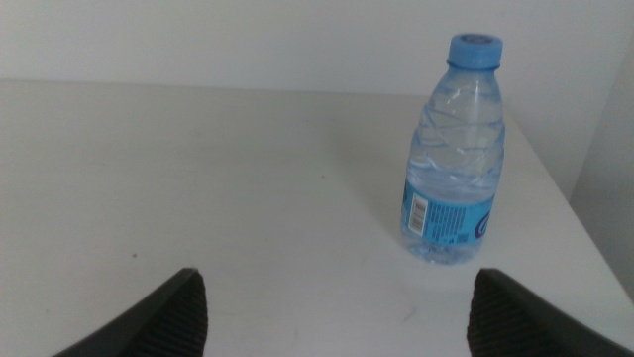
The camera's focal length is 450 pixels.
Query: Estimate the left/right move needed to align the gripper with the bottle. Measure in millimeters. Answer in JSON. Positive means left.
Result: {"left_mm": -85}
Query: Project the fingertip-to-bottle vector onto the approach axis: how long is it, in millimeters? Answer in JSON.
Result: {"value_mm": 184}
